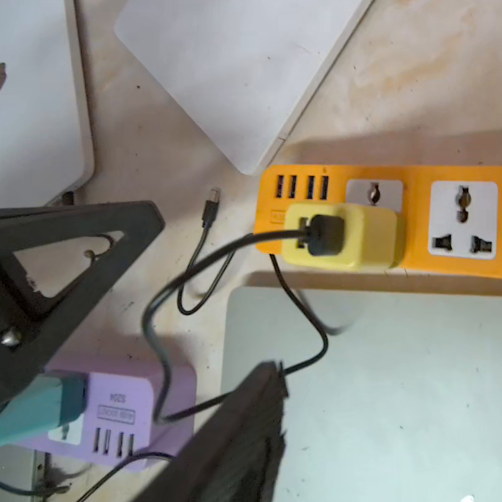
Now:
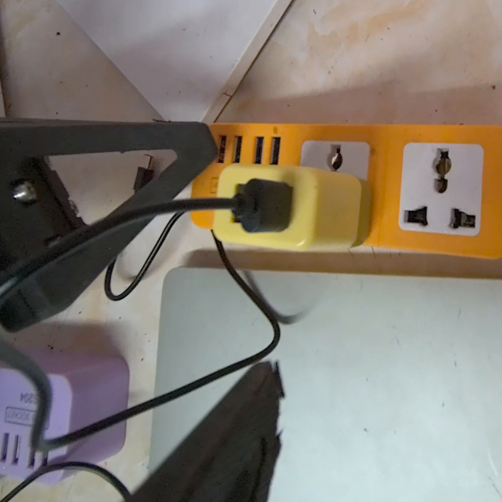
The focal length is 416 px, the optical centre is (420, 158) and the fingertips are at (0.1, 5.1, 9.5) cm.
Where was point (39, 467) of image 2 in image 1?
[125, 457]
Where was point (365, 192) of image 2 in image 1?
[400, 223]
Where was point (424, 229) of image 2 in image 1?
[449, 254]
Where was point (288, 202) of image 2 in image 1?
[341, 232]
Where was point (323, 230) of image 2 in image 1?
[367, 255]
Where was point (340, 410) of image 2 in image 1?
[379, 410]
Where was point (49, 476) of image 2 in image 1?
[134, 464]
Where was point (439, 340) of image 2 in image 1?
[463, 349]
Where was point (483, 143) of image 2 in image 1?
[497, 181]
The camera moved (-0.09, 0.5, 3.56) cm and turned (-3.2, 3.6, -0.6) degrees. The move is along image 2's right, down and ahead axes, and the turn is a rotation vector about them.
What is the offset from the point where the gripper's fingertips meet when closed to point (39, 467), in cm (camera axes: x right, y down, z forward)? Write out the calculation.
In image 1: (125, 457)
Lens distortion: small
With the camera's turn undone = (125, 457) rotated by (3.2, -3.6, 0.6) degrees = (93, 433)
Parallax in x = 93 - 39 = 54 px
Pixels from centre = 93 - 420 = -327 px
Depth = (focal length · move right - pixels from centre · move ahead) / parallax = (416 · (-0.09) - (-327) · 3.56) / 54 = (-37.44 - (-1164.12)) / 54 = 1126.68 / 54 = 20.9 cm
Right of the camera ≈ -19.2 cm
Down from the camera ≈ 14.5 cm
From the fingertips = (right, down, depth) - fingertips = (-19.2, 14.5, 20.9) - (0.1, 5.1, 9.5) = (-19.3, 9.4, 11.4) cm
Would closing now pinch that exact spot? no
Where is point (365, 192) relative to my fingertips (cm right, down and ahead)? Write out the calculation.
In image 1: (400, 223)
Lens distortion: small
With the camera's turn undone = (400, 223) rotated by (3.2, -3.6, 0.6) degrees = (373, 199)
Parallax in x = 373 - 365 = 8 px, too small to triangulate
Depth by eye ≈ 17.6 cm
Right of the camera = (x - centre x) · depth / focal length = (365 - 420) · 17.6 / 416 = -2.3 cm
Down from the camera = (y - centre y) · depth / focal length = (192 - 158) · 17.6 / 416 = 1.4 cm
From the fingertips = (right, down, depth) - fingertips = (-2.3, 1.4, 17.6) - (0.1, 5.1, 9.5) = (-2.4, -3.7, 8.1) cm
Would closing now pinch that exact spot? no
